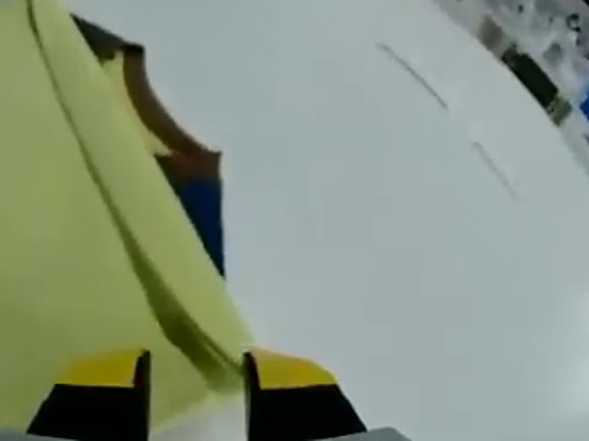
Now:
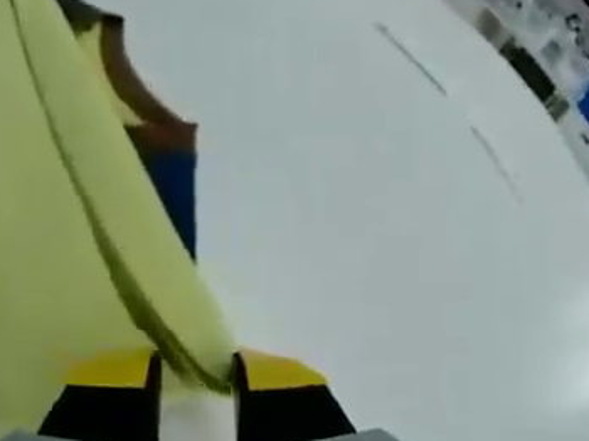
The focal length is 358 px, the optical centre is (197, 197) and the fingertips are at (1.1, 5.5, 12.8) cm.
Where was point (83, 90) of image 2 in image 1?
[109, 116]
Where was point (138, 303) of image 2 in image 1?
[172, 319]
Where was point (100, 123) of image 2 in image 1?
[127, 148]
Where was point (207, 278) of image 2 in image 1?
[234, 293]
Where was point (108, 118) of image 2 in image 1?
[135, 144]
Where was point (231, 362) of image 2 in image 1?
[243, 362]
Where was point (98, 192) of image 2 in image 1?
[129, 211]
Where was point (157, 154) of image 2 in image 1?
[186, 182]
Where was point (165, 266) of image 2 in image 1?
[196, 282]
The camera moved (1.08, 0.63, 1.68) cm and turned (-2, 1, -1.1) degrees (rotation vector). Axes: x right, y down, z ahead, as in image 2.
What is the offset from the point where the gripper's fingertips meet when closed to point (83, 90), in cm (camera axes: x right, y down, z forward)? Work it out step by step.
Match in image 1: (109, 116)
Lens distortion: too large to triangulate
Depth by eye ≈ 18.8 cm
Right of the camera ≈ -6.4 cm
Down from the camera ≈ -6.0 cm
From the fingertips = (right, down, depth) − fingertips = (-6.4, -6.0, 18.8) − (1.1, 5.5, 12.8) = (-7.5, -11.5, 6.0) cm
Between the fingers? no
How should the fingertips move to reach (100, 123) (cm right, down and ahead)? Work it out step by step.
Match in image 1: (127, 148)
Lens distortion: too large to triangulate
Depth by eye ≈ 17.6 cm
Right of the camera ≈ -5.0 cm
Down from the camera ≈ -3.8 cm
From the fingertips = (right, down, depth) − fingertips = (-5.0, -3.8, 17.6) − (1.1, 5.5, 12.8) = (-6.1, -9.3, 4.8) cm
Between the fingers? no
